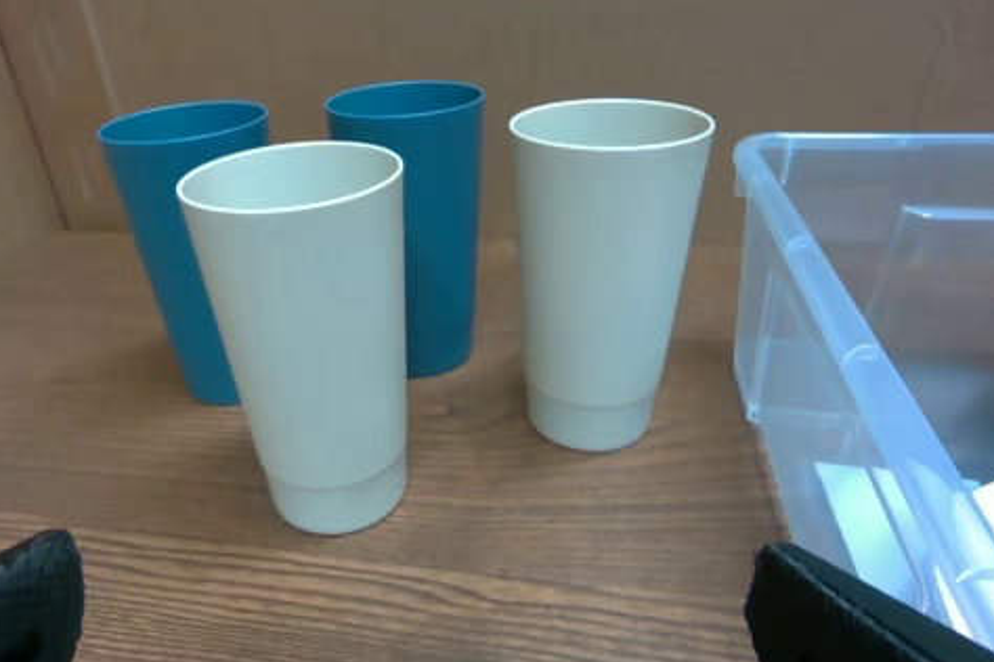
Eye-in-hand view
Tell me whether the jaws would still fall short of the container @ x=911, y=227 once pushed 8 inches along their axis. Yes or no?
yes

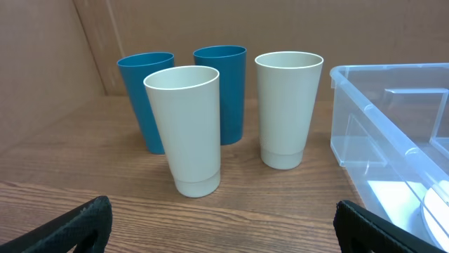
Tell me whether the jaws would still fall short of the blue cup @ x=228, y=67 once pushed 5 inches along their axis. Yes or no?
yes

